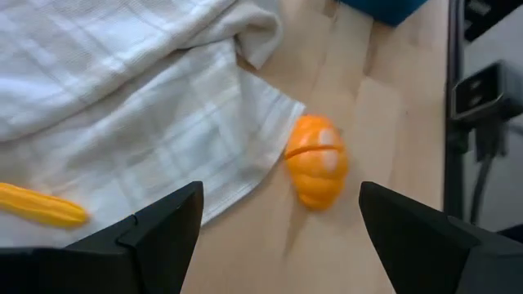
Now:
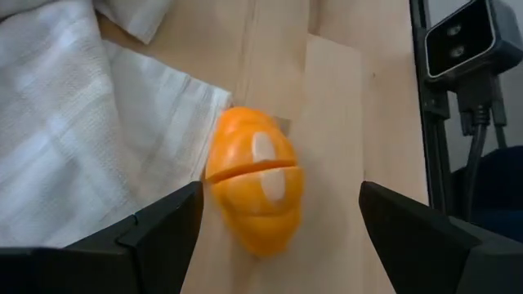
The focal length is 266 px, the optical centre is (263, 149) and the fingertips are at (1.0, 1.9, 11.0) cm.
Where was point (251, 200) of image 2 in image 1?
[314, 167]
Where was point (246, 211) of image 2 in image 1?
[309, 174]
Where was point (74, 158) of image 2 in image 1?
[217, 126]
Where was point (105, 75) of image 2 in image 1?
[238, 84]
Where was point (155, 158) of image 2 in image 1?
[256, 137]
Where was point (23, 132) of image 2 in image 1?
[191, 109]
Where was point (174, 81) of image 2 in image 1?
[271, 94]
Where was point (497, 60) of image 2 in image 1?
[503, 110]
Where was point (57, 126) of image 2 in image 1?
[210, 108]
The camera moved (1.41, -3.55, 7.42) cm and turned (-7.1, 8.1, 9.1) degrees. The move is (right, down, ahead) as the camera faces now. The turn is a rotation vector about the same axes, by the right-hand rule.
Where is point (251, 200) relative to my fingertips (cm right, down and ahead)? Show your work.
Match in image 1: (314, 167)
Lens distortion: small
Without the rotation = (314, 167) rotated by (7.1, -8.1, -9.1) degrees = (275, 129)
Parallax in y = 129 - 200 = -71 px
Pixels from centre = 129 - 149 = -20 px
Depth = (focal length × move down - pixels from centre × move ahead) / parallax = (266 × (-3.55) - (-20) × 7.42) / (-71) = (-944.3 - (-148.4)) / (-71) = -795.9 / (-71) = 11.2 cm
Right of the camera = (x - centre x) × depth / focal length = (251 - 263) × 11.2 / 266 = -0.5 cm
Down from the camera = (y - centre y) × depth / focal length = (200 - 149) × 11.2 / 266 = 2.1 cm
Offset = (right, down, depth) - fingertips = (-0.5, 2.1, 11.2) - (1.0, 1.9, 11.0) = (-1.5, 0.2, 0.2) cm
Between the fingers? yes
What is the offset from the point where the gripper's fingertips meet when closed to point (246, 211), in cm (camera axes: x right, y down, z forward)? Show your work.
Match in image 1: (309, 174)
Lens distortion: small
Without the rotation = (309, 174) rotated by (7.1, -8.1, -9.1) degrees = (272, 136)
Parallax in y = 136 - 211 = -75 px
Pixels from centre = 136 - 149 = -13 px
Depth = (focal length × move down - pixels from centre × move ahead) / parallax = (266 × (-3.55) - (-13) × 7.42) / (-75) = (-944.3 - (-96.46)) / (-75) = -847.84 / (-75) = 11.3 cm
Right of the camera = (x - centre x) × depth / focal length = (246 - 263) × 11.3 / 266 = -0.7 cm
Down from the camera = (y - centre y) × depth / focal length = (211 - 149) × 11.3 / 266 = 2.6 cm
Offset = (right, down, depth) - fingertips = (-0.7, 2.6, 11.3) - (1.0, 1.9, 11.0) = (-1.7, 0.7, 0.3) cm
Between the fingers? yes
